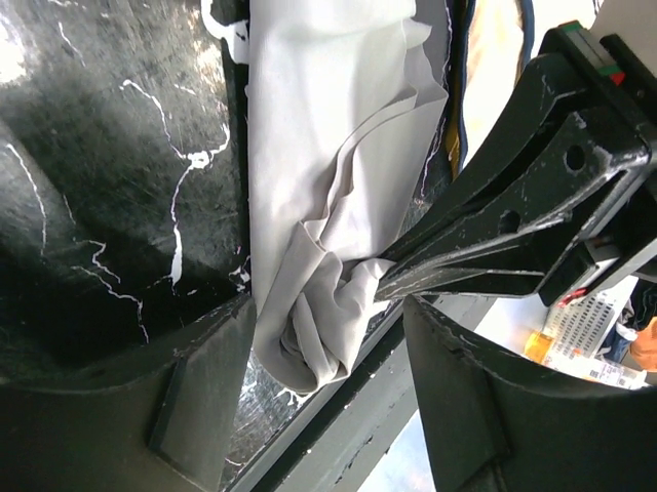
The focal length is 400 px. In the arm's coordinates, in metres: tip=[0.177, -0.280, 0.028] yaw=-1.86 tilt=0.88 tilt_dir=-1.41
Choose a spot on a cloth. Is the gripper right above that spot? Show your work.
Cloth: pixel (347, 99)
Where the gripper would land: (300, 287)
Offset right in the image ≈ 0.032 m
Offset up in the image ≈ 0.066 m
Image right, in the arm's axes = (cos(yaw), sin(yaw)) = (cos(-1.86), sin(-1.86)) = (-0.285, -0.958)
Image up, in the arm's axes = (-sin(yaw), cos(yaw)) = (0.958, -0.285)
Move = offset right · image right + offset up · image up = 0.032 · (-0.285, -0.958) + 0.066 · (0.958, -0.285) = (0.054, -0.049) m
Goal = tip + move = (0.177, -0.280) + (0.054, -0.049) = (0.231, -0.329) m
Distance to move = √(0.054² + (-0.049)²) = 0.073 m
Lined up (within 0.02 m)? 0.073 ≥ 0.02, so no
